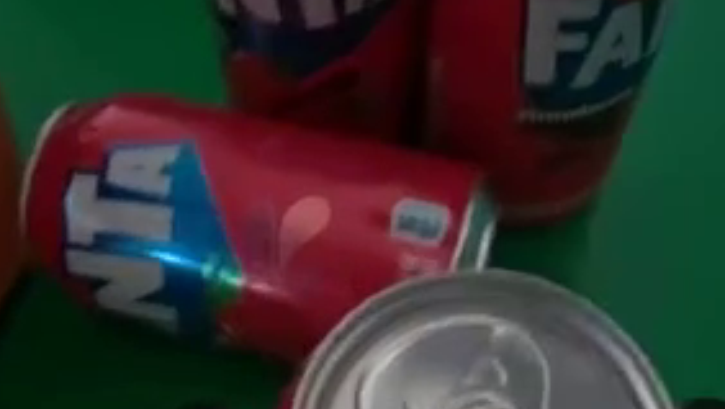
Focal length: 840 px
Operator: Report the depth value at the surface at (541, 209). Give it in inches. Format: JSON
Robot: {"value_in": 10.2}
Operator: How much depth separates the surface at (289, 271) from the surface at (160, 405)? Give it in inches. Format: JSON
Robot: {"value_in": 1.4}
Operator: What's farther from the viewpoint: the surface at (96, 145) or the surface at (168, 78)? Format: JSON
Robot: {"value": "surface at (168, 78)"}
